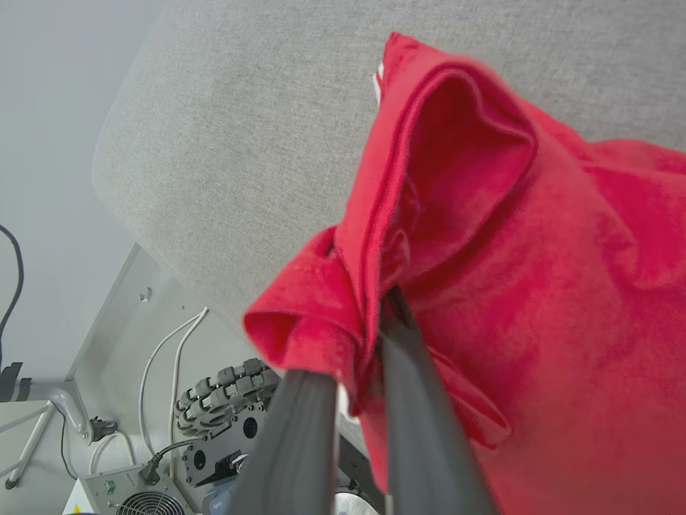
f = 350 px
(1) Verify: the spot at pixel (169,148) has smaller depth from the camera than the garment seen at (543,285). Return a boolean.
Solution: false
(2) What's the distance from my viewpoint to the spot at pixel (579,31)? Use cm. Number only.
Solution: 14.9
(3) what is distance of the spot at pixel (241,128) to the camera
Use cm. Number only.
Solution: 27.4
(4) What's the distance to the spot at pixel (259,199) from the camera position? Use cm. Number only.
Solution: 25.0
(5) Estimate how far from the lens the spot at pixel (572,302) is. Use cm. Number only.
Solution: 12.0
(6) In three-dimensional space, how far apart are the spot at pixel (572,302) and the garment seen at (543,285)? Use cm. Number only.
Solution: 1.1
